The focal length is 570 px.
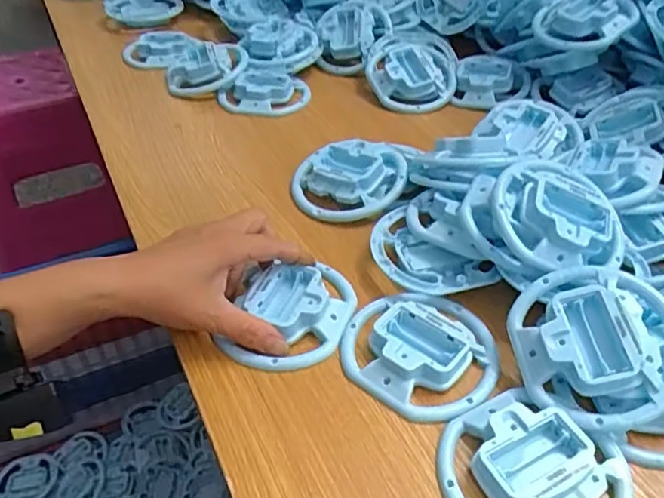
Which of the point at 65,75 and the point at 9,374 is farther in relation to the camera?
the point at 65,75

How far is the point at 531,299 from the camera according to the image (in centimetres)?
37.4

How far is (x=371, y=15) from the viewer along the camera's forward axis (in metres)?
0.703

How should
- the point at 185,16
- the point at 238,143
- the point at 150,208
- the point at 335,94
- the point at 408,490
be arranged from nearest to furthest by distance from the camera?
the point at 408,490, the point at 150,208, the point at 238,143, the point at 335,94, the point at 185,16

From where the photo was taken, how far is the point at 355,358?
0.381 meters

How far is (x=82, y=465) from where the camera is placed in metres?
1.035

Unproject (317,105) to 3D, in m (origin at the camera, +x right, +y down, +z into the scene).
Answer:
(-0.017, -0.165, 0.657)

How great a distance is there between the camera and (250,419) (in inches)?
13.73

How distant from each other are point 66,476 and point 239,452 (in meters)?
0.850

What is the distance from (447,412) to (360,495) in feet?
0.241

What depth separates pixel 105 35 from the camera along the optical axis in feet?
2.785

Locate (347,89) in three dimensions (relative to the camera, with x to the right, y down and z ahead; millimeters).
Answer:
(18, -188, 671)

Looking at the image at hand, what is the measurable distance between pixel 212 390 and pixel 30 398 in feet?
0.343

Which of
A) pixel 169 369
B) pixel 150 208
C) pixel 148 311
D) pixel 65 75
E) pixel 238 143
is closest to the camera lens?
pixel 148 311

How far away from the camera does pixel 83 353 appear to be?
39.29 inches

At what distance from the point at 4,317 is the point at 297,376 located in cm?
17.4

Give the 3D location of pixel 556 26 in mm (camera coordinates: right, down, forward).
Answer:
(238, -236, 597)

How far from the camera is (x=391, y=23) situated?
698mm

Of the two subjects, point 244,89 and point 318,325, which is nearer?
point 318,325

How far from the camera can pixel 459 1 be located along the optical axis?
0.700 metres

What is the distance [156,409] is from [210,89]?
2.289ft

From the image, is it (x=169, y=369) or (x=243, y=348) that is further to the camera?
(x=169, y=369)

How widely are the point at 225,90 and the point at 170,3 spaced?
0.303 metres
